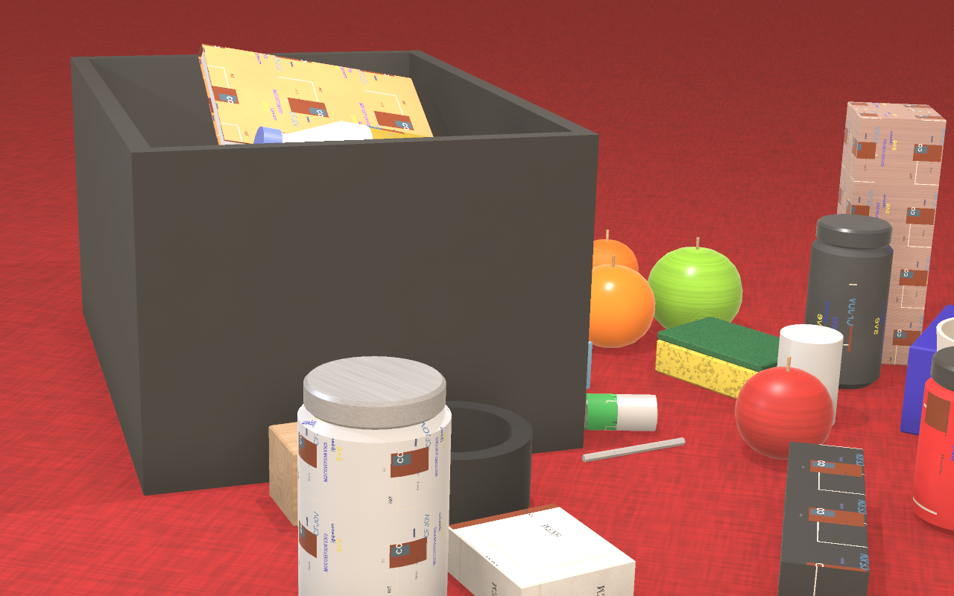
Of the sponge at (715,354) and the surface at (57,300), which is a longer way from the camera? The surface at (57,300).
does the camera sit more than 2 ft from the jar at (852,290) Yes.
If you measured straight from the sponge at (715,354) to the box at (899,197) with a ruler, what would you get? 0.7 ft.
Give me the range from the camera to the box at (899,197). 4.0 ft.
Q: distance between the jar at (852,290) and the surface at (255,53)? 1.6 ft.
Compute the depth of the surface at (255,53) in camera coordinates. 4.0 ft.
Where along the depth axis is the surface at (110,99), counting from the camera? 3.6 ft.
